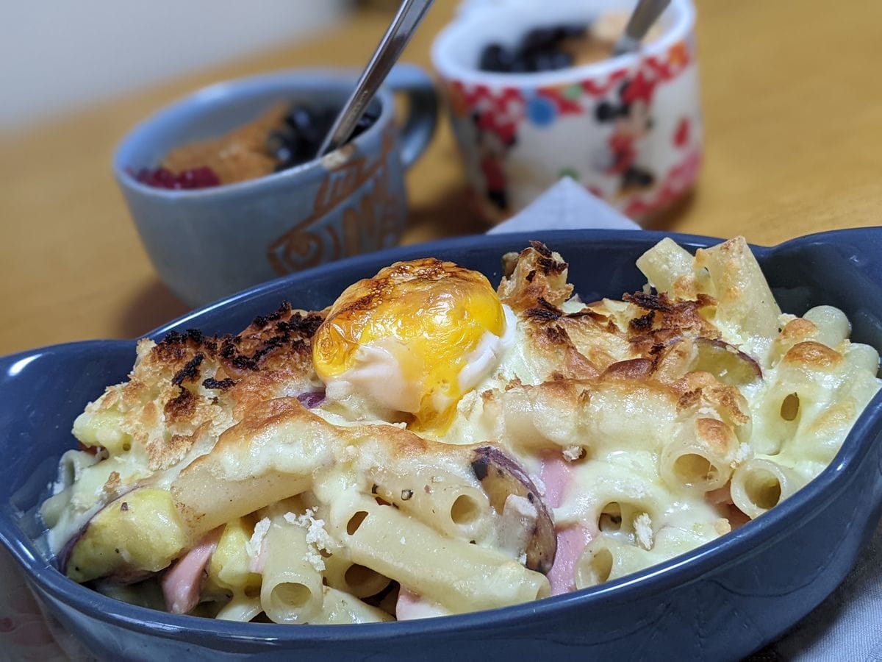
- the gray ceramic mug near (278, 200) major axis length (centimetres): 10.8
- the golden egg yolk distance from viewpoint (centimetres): 34.9
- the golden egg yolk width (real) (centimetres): 4.3
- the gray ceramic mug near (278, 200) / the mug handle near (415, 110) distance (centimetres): 10.5
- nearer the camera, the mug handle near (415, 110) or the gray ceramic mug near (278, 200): gray ceramic mug
